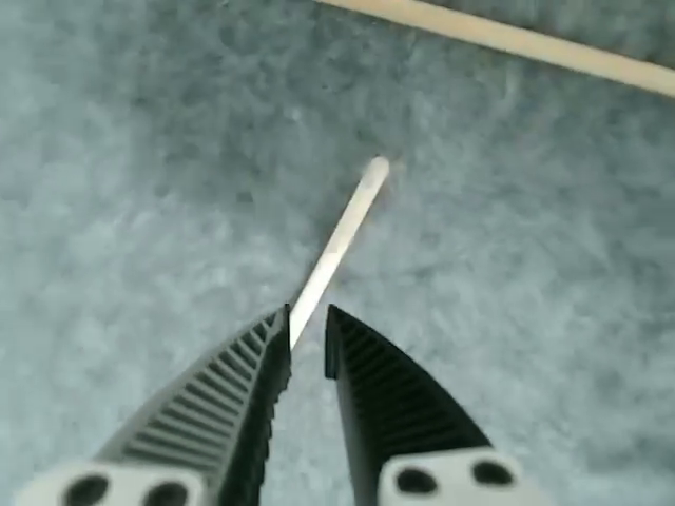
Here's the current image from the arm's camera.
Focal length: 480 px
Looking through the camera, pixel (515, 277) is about 0.172 m away.
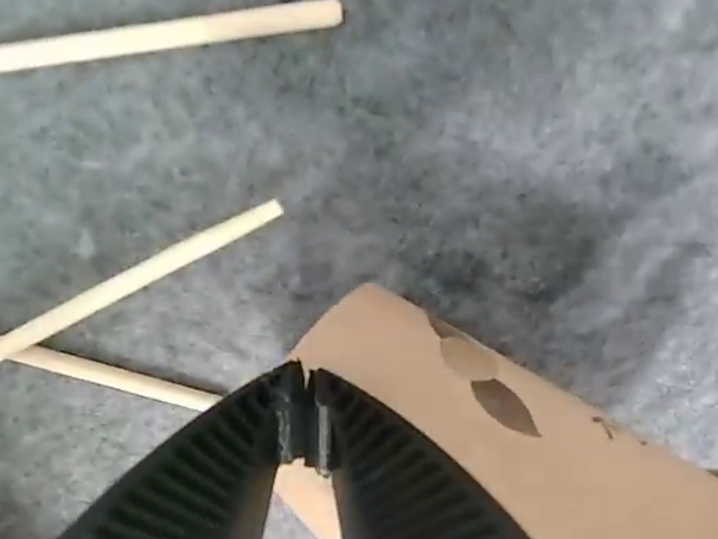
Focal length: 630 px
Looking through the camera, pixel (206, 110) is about 0.153 m away.
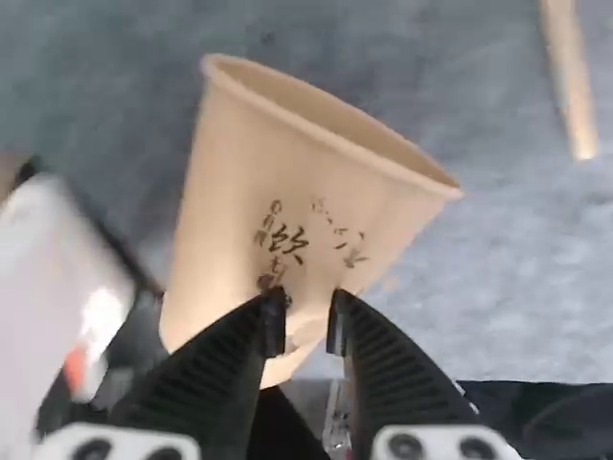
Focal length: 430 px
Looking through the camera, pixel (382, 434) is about 0.076 m away.
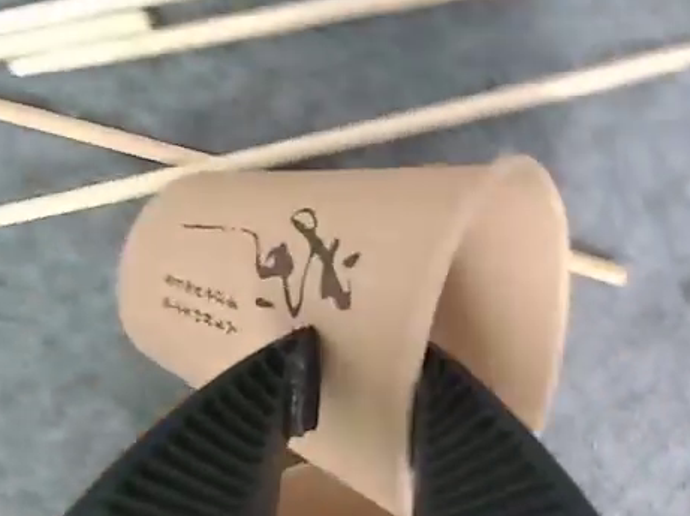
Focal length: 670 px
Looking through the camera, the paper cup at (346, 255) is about 0.129 m away.
